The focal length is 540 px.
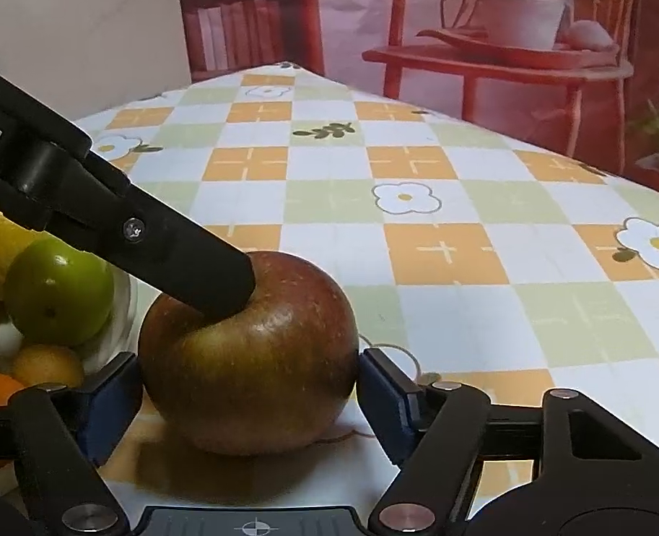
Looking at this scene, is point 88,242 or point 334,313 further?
point 334,313

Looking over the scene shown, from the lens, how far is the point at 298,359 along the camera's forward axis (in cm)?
12.4

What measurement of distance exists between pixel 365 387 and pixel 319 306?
0.075 feet

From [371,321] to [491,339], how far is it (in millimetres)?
51

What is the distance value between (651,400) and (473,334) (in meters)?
0.08

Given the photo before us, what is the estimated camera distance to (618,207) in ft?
1.00

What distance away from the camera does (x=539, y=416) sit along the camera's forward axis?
92 millimetres

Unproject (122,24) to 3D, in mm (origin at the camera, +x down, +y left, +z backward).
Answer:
(-525, 436, -1015)

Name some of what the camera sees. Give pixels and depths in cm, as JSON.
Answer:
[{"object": "green fruit", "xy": [62, 289], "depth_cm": 18.3}, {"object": "apple", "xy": [250, 354], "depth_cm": 12.0}, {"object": "desk", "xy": [491, 249], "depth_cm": 26.7}, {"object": "plate", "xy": [123, 307], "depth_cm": 20.0}]

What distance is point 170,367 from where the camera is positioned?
122 mm

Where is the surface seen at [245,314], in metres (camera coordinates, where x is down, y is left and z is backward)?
(0.011, 0.019, -0.123)

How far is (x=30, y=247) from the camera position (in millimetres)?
190

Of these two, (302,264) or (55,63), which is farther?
(55,63)

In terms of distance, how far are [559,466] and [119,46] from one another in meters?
1.20

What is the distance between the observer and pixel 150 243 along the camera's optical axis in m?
0.11

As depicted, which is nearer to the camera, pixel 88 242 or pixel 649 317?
pixel 88 242

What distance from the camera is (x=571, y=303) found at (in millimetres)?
231

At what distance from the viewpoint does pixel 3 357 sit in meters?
0.20
